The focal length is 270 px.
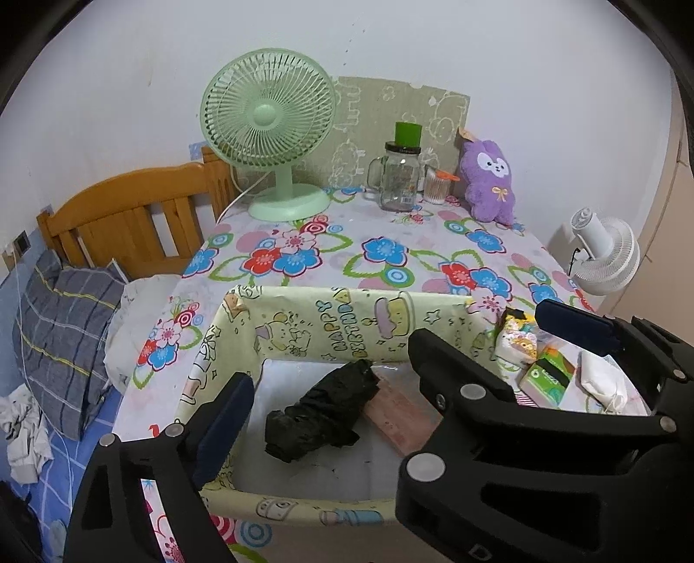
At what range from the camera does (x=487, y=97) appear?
44.3 centimetres

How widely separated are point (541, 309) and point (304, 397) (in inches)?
7.27

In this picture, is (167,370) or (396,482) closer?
(396,482)

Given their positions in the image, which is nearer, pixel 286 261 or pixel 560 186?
pixel 286 261

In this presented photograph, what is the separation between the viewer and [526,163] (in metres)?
0.56

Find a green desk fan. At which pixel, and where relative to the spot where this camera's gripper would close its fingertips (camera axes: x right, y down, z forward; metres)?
(278, 139), offset (-0.108, -0.283, 0.210)

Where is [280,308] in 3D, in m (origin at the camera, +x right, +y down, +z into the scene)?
(-0.054, 0.005, 0.203)

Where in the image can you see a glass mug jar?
[399,178]

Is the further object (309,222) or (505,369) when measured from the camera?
(309,222)

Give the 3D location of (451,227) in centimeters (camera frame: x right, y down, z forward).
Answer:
(20.3, -15.0, 49.3)

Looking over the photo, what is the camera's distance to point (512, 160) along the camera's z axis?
1.827 ft

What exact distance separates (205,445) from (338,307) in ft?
0.47

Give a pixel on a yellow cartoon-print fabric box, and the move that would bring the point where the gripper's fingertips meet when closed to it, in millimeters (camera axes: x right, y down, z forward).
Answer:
[338,312], offset (-8, -27, 73)

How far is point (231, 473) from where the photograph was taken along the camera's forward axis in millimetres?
166

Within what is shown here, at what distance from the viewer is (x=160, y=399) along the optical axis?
0.21m

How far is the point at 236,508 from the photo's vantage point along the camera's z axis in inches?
3.45

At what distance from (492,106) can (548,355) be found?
0.60m

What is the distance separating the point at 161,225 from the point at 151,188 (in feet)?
0.43

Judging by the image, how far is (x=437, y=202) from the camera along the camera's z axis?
22.80 inches

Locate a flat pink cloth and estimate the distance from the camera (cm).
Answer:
(401, 412), 20.8 cm

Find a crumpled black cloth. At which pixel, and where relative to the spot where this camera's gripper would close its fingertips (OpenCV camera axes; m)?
[325,412], offset (-0.018, 0.049, 0.062)

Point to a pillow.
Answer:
[65,329]

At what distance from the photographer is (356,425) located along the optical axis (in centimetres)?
20.9
